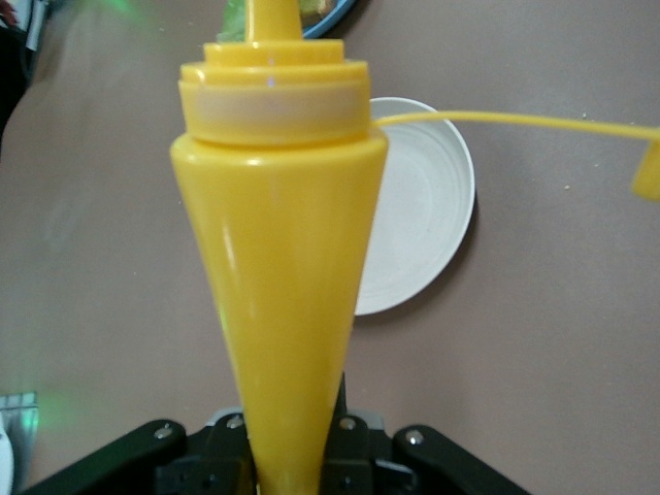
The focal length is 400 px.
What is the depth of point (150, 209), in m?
0.535
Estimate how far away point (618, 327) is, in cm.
25.4
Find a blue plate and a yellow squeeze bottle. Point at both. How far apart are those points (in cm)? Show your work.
Blue plate: pixel (315, 31), depth ≈ 44.0 cm
Yellow squeeze bottle: pixel (278, 160), depth ≈ 6.5 cm
Gap across the image ≈ 22.7 cm
Depth gap = 44.0 - 6.5 = 37.5 cm
Total distance = √(gap across the image² + depth gap²) = √(22.7² + 37.5²) = 43.8 cm
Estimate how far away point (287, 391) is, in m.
0.090
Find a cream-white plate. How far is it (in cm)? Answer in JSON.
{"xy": [427, 188], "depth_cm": 33.5}
